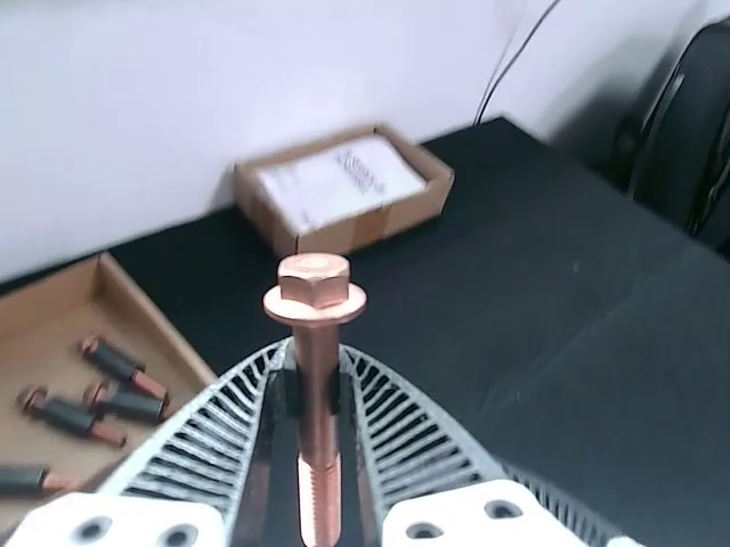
Looking through the camera, the point at <568, 299> is about 48.7 centimetres away.
Ranking the bolt at pixel <313, 299> and the point at <674, 106> by depth, the farther comes out as the point at <674, 106>.
The point at <640, 48> sits deeper in the scene than the point at <256, 441>, by 65.4 centimetres.
Of the point at <220, 333> and the point at <668, 211>, the camera is closer to the point at <220, 333>.
